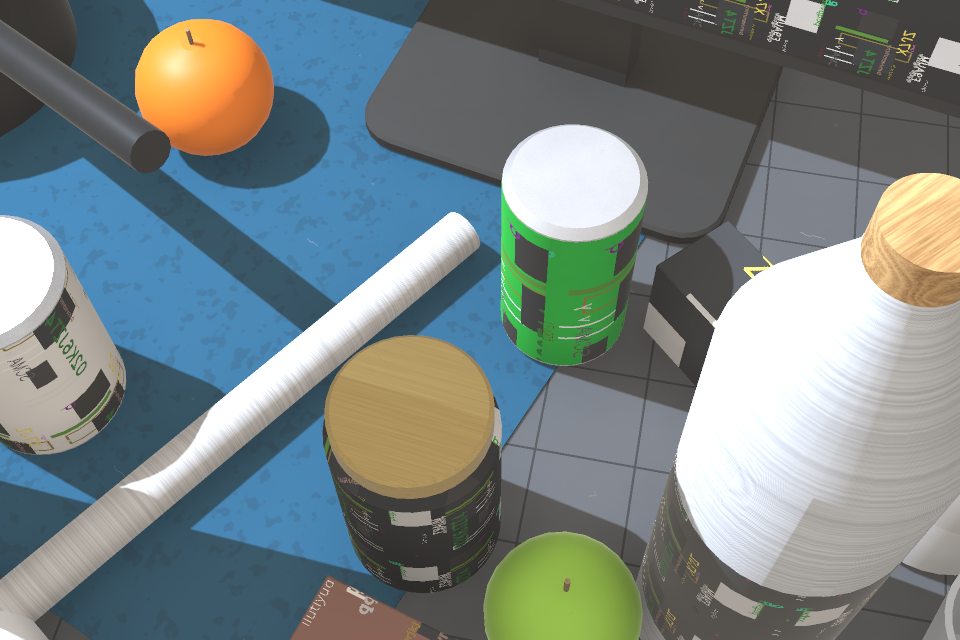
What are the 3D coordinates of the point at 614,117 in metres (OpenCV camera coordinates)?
(0.079, -0.118, 0.698)

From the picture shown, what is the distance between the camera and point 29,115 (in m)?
0.714

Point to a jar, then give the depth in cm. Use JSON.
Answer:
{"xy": [416, 461], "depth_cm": 46.0}

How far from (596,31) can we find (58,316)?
13.29 inches

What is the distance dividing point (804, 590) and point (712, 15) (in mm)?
336

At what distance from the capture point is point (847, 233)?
2.190 ft

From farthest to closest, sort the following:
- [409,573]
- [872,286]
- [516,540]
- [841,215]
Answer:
1. [841,215]
2. [516,540]
3. [409,573]
4. [872,286]

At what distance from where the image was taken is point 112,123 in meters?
0.555

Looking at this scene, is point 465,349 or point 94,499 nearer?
point 94,499

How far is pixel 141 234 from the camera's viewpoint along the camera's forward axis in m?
0.671

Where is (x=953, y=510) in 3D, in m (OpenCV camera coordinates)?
(0.200, 0.081, 0.505)

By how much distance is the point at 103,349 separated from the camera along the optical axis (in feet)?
1.907

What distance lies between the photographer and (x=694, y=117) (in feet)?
2.287

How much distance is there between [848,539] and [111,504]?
1.146ft

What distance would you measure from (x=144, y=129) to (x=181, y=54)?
0.368 feet

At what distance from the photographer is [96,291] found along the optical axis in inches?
25.65

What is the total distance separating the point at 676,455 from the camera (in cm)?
43.2

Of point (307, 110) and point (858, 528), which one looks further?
point (307, 110)
